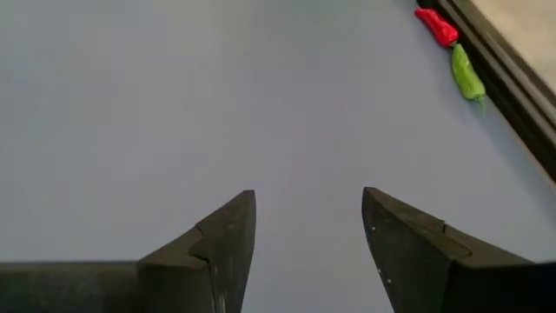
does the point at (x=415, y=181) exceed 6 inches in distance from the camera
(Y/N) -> Y
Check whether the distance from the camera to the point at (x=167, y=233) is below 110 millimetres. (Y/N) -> N
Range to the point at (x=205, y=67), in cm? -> 25.3 centimetres
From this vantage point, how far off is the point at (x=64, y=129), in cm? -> 22.2 centimetres
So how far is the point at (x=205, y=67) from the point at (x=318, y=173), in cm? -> 13.9 centimetres
